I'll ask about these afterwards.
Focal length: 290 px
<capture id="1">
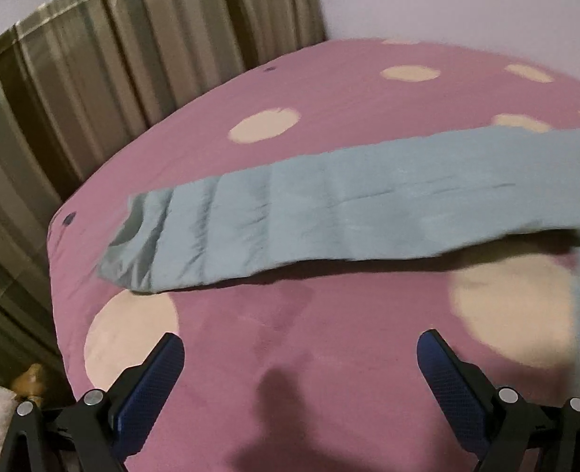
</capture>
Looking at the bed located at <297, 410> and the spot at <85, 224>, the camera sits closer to the bed located at <297, 410>.
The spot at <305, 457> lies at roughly eleven centimetres from the camera.
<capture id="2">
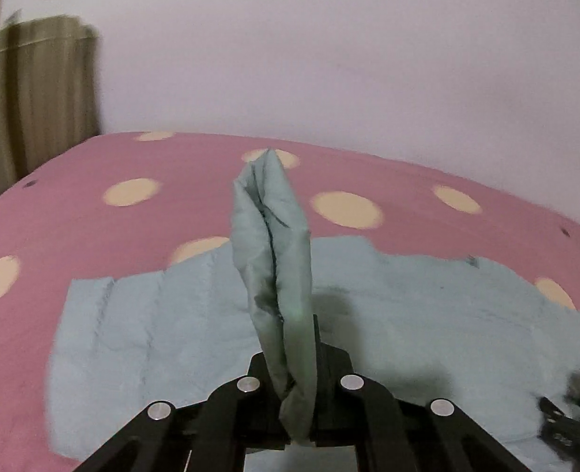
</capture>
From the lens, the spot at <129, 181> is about fifty centimetres away.
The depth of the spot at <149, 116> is seventy-five centimetres.
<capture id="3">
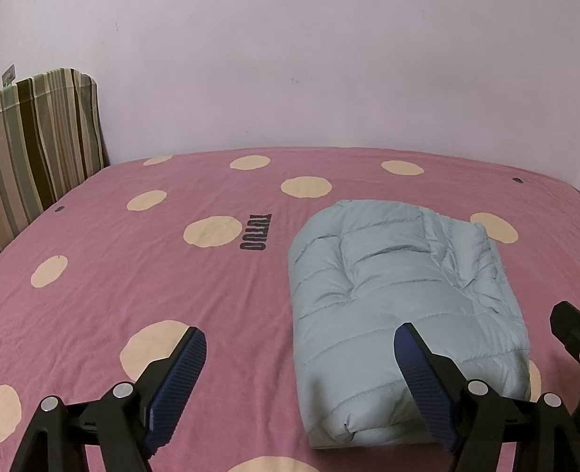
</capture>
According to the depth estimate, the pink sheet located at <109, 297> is thirty-six centimetres from the camera.
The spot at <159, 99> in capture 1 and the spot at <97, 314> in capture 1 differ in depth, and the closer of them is the spot at <97, 314> in capture 1.
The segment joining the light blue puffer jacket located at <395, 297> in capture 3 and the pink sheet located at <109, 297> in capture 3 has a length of thirty-eight centimetres.
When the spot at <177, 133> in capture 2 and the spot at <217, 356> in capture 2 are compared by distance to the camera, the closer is the spot at <217, 356> in capture 2.
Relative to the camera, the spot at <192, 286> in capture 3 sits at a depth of thirty-eight centimetres.
